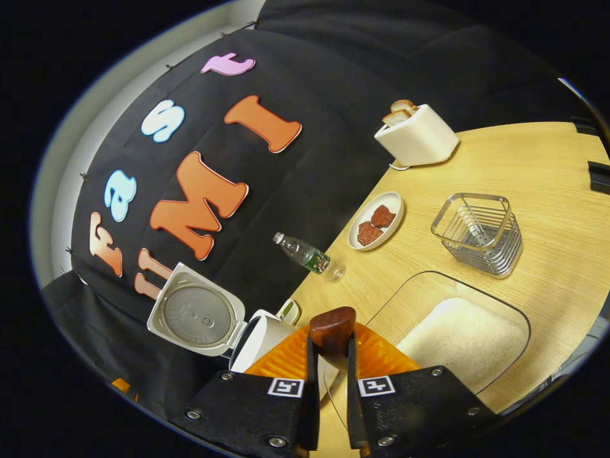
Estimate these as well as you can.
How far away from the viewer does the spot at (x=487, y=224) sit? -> 0.214 m.
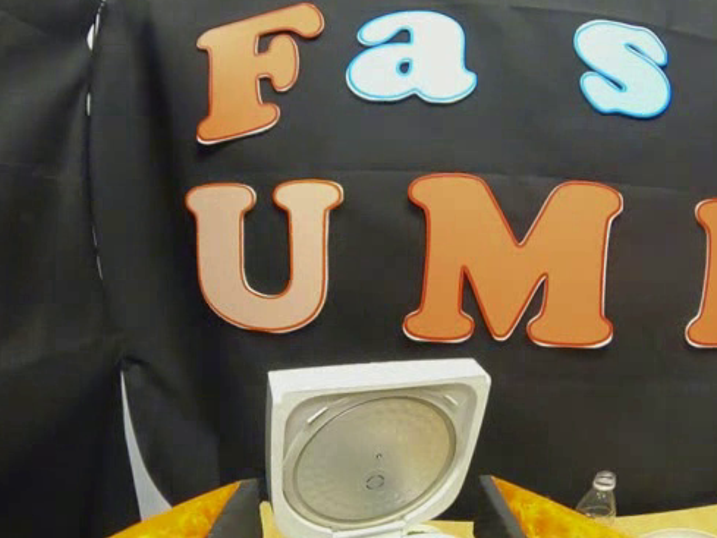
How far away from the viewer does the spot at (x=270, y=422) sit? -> 0.406 m.
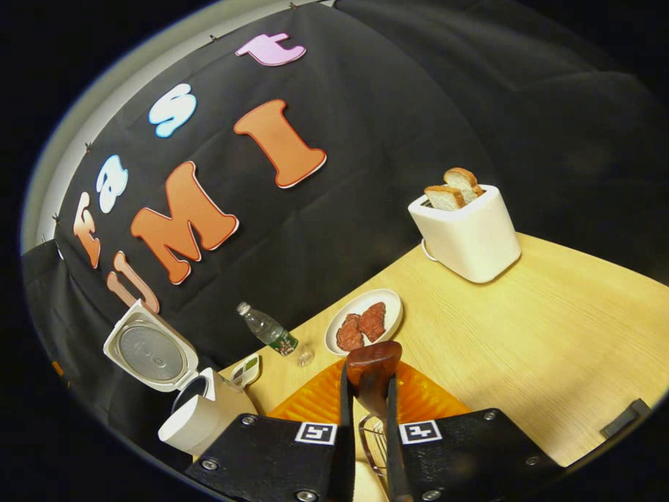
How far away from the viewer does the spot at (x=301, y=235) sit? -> 0.674 m.
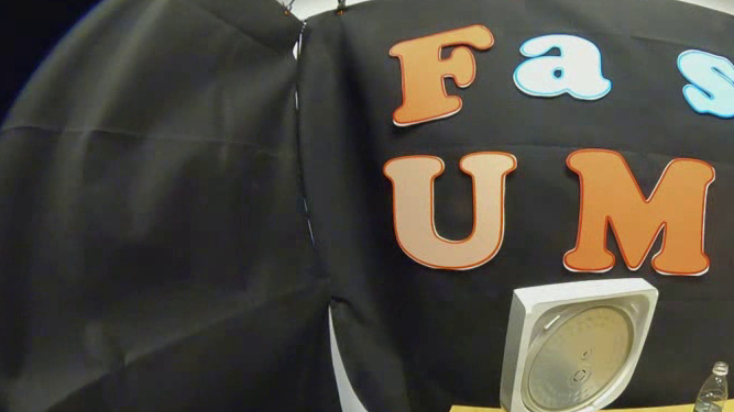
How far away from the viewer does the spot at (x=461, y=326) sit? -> 0.799 m.
